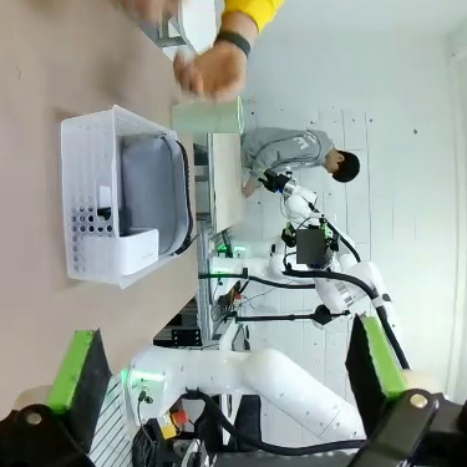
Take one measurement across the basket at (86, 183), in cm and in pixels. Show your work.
Real size ≈ 21.2 cm
Edges: (118, 106), (118, 284)
Size in pixels = 284 − 106 = 178 px
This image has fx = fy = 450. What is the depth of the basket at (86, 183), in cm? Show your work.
Distance from the camera = focal length × real size ÷ size in pixels = 450 × 21.2 ÷ 178 = 53.6 cm
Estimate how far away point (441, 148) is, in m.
3.584
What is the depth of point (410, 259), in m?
3.664
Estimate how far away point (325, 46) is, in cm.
394.1
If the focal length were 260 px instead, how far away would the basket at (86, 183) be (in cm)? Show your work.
Distance from the camera = focal length × real size ÷ size in pixels = 260 × 21.2 ÷ 178 = 31.0 cm
